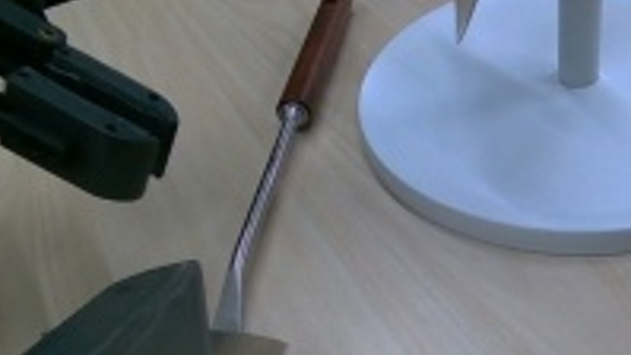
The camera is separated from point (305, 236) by twenty-nine centimetres.
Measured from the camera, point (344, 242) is twenty-eight centimetres away.
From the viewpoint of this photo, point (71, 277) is thirty-one centimetres away.
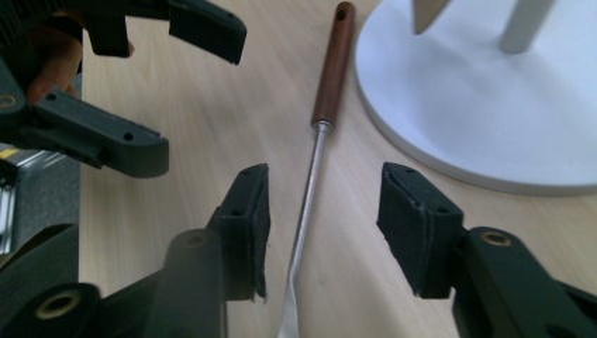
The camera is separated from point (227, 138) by twenty-three centimetres.
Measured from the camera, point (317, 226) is eighteen centimetres away.
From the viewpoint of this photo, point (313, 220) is nineteen centimetres away.
